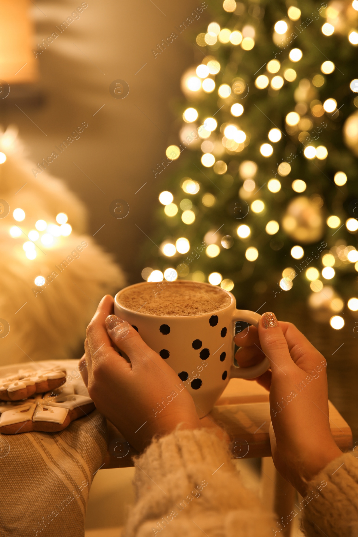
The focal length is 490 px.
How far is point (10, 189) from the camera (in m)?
0.743
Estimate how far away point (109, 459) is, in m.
0.352
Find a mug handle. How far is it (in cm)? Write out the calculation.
Location: (258, 366)
Opposite edges: (246, 309), (250, 378)
Apparent span = √((250 - 246)² + (378 - 309)²) = 69 px
True span ≈ 5.3 cm
Depth = focal length · true span / apparent span = 490 · 5.3 / 69 = 37.6 cm
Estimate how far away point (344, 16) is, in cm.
70.3
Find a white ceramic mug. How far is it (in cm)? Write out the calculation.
Location: (196, 346)
Opposite edges: (114, 299), (254, 377)
Apparent span = √((254 - 114)² + (377 - 299)²) = 160 px
True span ≈ 11.3 cm
Depth = focal length · true span / apparent span = 490 · 11.3 / 160 = 34.6 cm
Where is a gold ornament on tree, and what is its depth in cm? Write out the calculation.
Location: (304, 219)
Opposite edges: (301, 242), (307, 197)
Apparent span = √((307 - 301)² + (242 - 197)²) = 45 px
True span ≈ 7.2 cm
Depth = focal length · true span / apparent span = 490 · 7.2 / 45 = 78.4 cm
